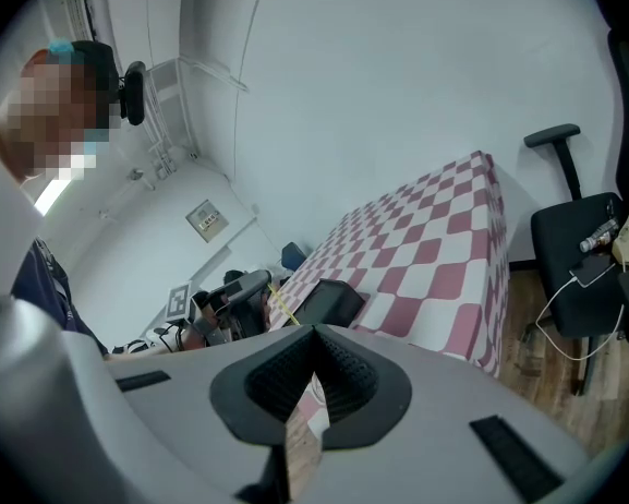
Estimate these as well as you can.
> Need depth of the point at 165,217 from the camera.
2.02 metres
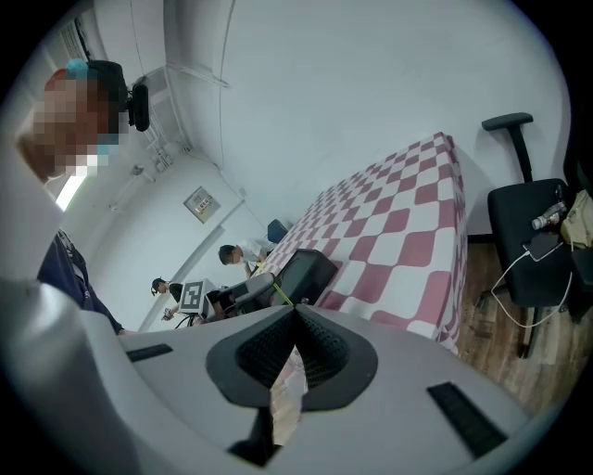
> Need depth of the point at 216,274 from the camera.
2.34 metres
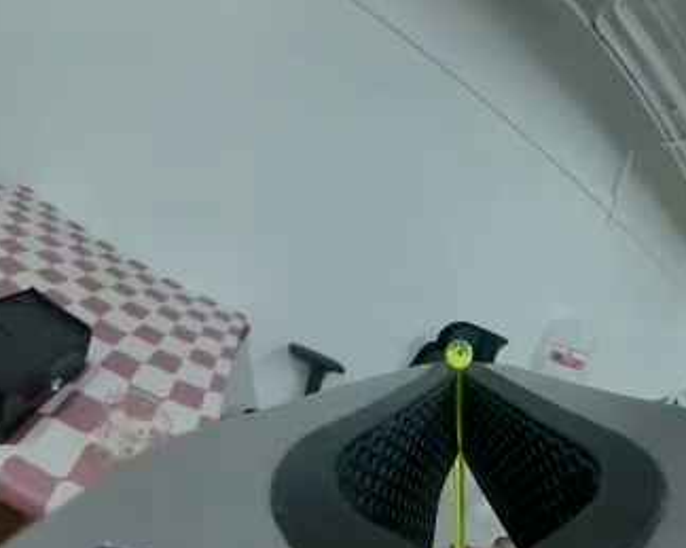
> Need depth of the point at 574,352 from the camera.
1.41 metres
